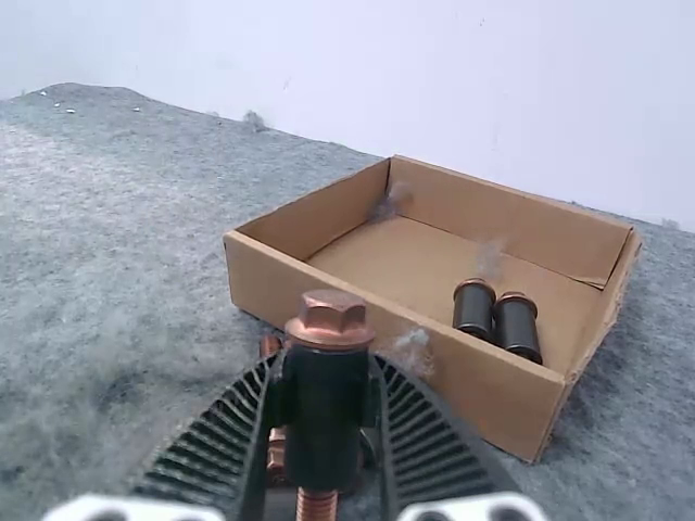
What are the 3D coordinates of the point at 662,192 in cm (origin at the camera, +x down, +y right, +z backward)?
(-5.1, 22.8, -36.8)

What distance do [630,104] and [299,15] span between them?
0.962ft

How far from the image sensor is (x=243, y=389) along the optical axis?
0.345 feet

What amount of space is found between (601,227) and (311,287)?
170 millimetres

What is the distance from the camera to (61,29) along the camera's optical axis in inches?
24.28

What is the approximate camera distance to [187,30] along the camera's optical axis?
0.522 meters

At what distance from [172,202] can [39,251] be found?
0.091 metres

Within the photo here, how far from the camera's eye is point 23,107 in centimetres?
52.1

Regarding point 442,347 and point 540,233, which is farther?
point 540,233

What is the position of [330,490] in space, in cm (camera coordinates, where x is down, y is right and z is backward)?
(5.5, -0.7, -11.8)

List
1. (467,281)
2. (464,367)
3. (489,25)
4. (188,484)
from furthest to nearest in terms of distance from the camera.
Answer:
1. (489,25)
2. (467,281)
3. (464,367)
4. (188,484)

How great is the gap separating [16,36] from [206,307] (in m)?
0.665

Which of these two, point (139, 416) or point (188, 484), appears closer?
point (188, 484)

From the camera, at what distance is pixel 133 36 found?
1.847ft

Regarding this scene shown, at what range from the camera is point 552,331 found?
0.248 m

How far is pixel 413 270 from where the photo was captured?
288 mm

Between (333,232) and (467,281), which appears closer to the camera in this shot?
(467,281)

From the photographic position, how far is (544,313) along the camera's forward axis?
26.1cm

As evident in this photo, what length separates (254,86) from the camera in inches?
20.03

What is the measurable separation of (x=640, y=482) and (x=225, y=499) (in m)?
0.157

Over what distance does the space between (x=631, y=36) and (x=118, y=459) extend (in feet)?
1.283

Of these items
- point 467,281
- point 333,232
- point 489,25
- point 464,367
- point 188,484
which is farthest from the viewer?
point 489,25

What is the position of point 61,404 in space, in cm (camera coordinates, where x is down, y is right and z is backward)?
(5.4, -11.3, -18.6)
